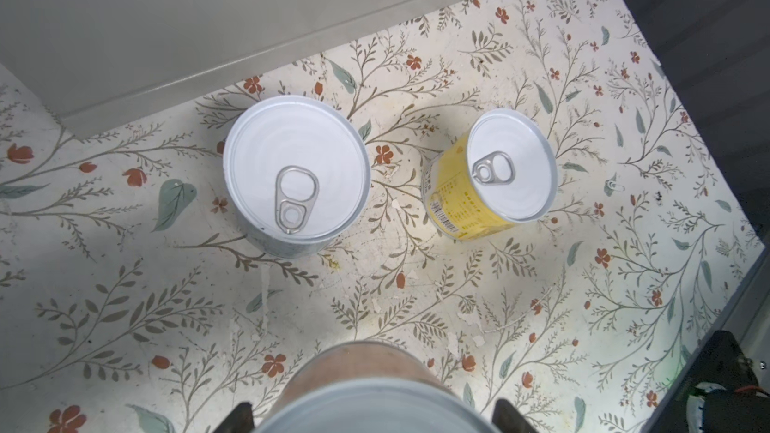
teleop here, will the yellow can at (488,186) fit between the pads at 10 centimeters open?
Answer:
Yes.
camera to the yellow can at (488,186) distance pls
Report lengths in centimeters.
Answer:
About 20.0 centimeters.
